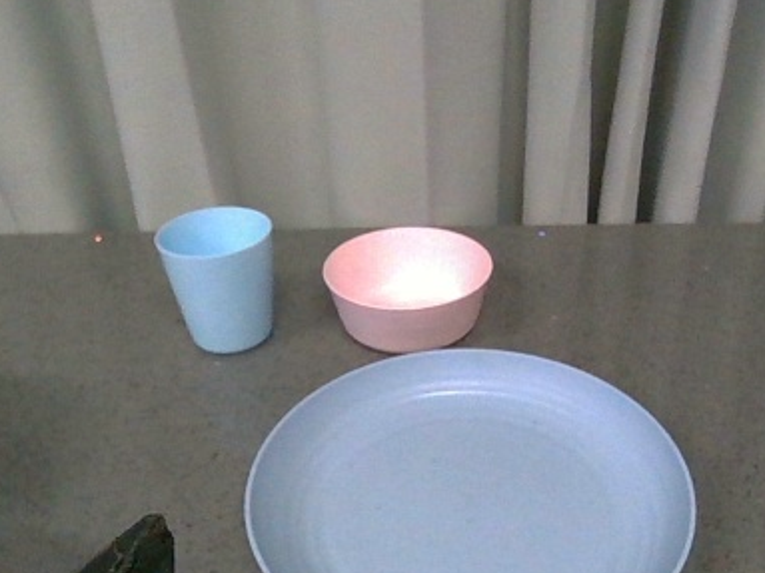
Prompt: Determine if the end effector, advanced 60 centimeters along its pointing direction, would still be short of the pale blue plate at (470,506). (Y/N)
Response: N

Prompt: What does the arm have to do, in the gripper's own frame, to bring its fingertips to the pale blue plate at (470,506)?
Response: right: 1.0 centimeters, down: 20.9 centimeters, forward: 24.7 centimeters

